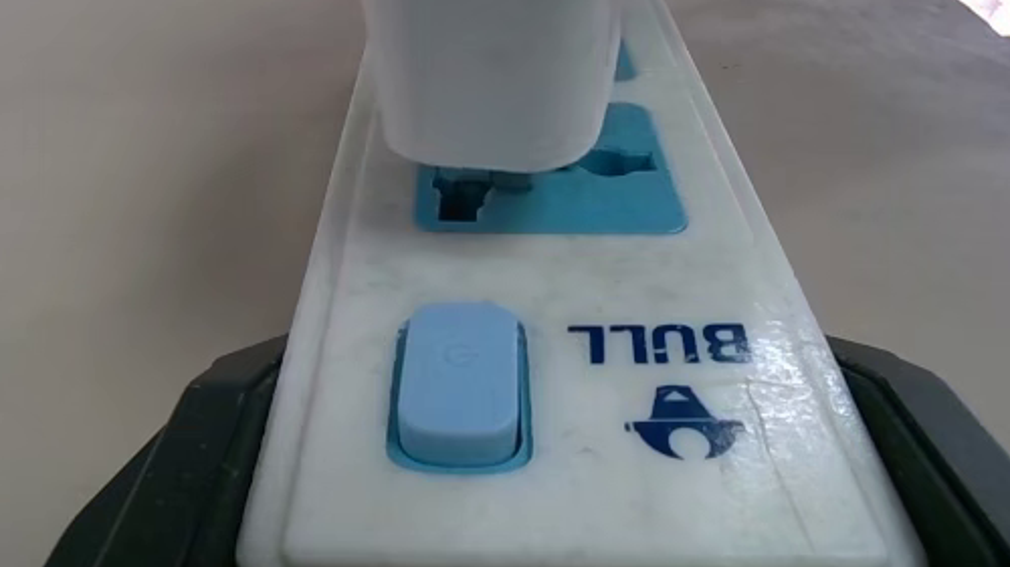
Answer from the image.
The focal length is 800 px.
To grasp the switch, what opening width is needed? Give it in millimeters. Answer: 13 millimetres
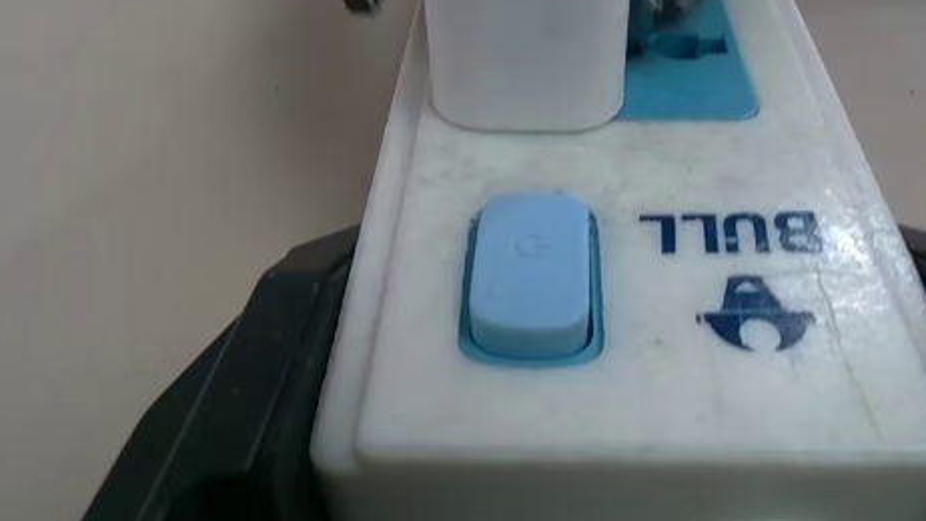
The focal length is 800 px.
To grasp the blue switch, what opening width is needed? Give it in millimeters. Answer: 13 millimetres
